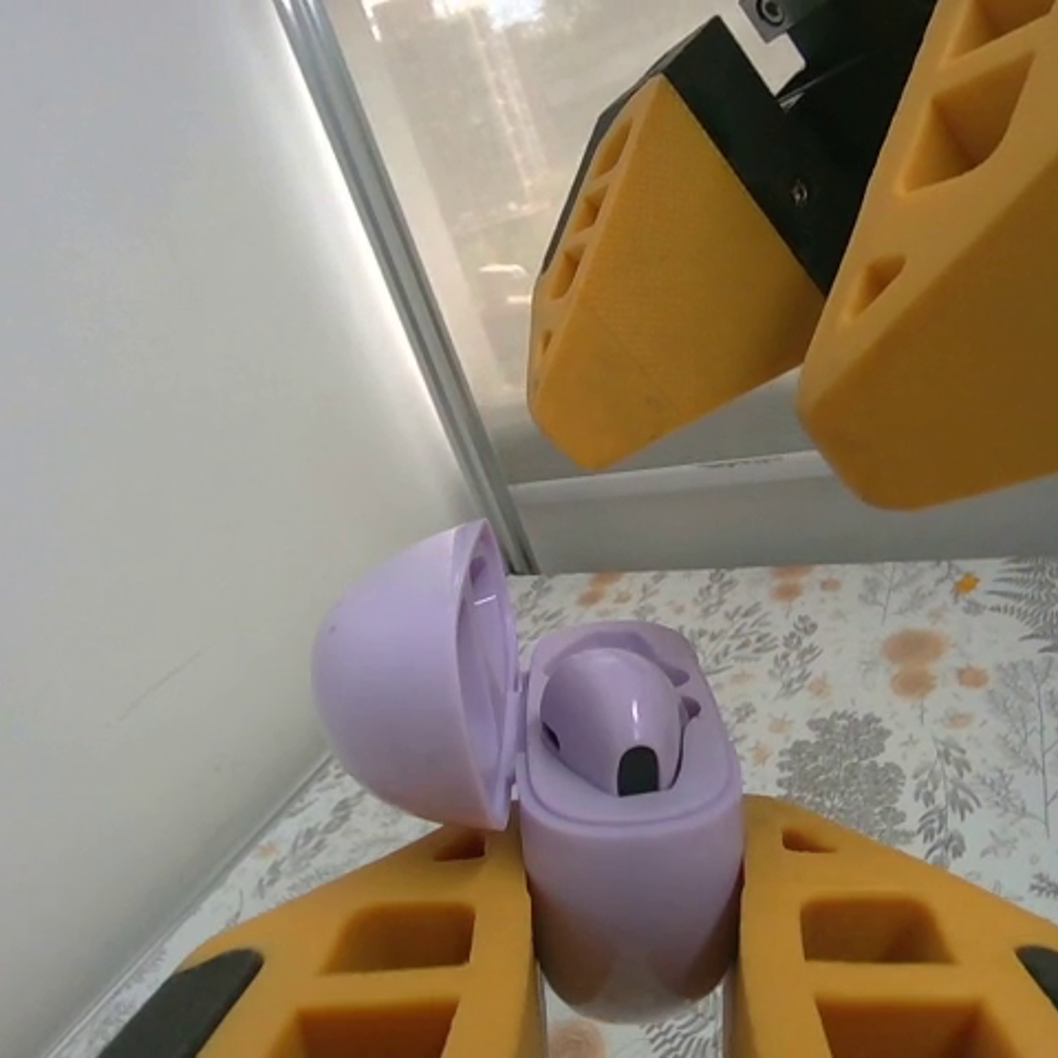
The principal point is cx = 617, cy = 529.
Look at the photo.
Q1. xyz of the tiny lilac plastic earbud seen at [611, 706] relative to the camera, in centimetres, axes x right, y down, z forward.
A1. (-0.1, 1.5, 7.6)

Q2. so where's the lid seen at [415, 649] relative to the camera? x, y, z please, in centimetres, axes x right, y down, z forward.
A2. (-1.7, 1.0, 7.2)

